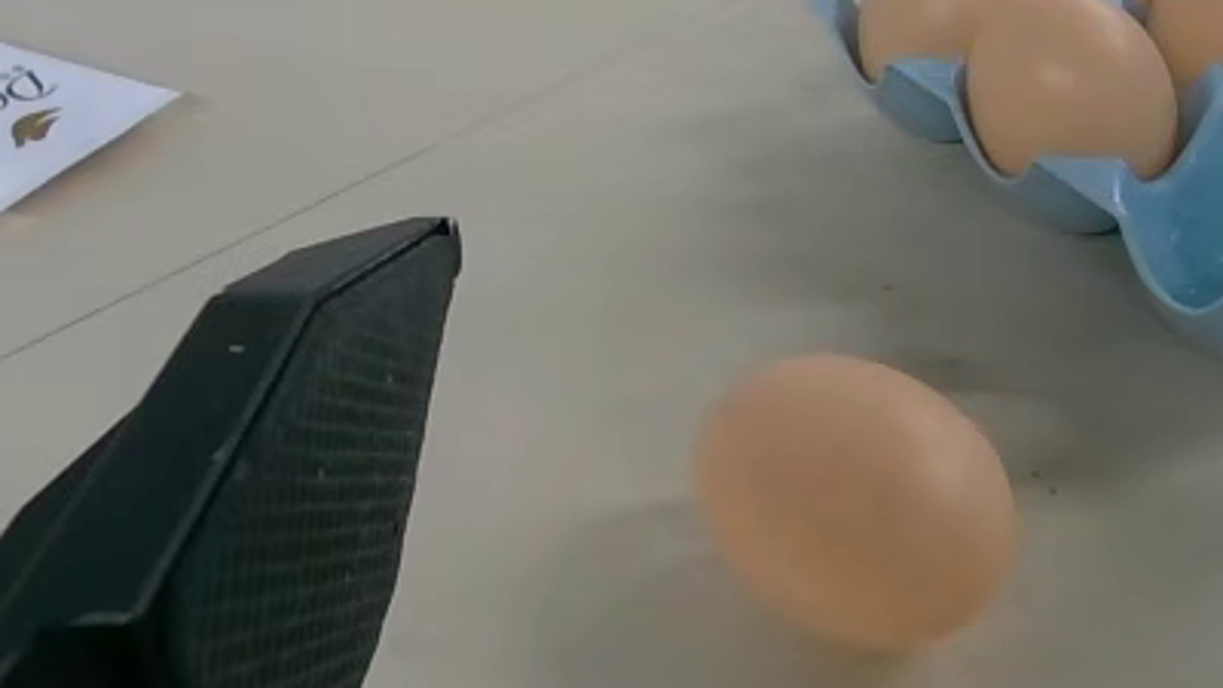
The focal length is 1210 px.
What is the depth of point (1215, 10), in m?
0.252
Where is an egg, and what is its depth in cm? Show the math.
Location: (857, 506)
Edge pixels: (703, 425), (1007, 577)
Size in the image = sqrt((1007 - 703)**2 + (577 - 425)**2) = 340 px
Actual size ~ 4.7 cm
Depth = focal length * actual size / size in the image = 1210 * 4.7 / 340 = 16.7 cm
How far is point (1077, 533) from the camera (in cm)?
19.1
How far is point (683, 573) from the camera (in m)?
0.187
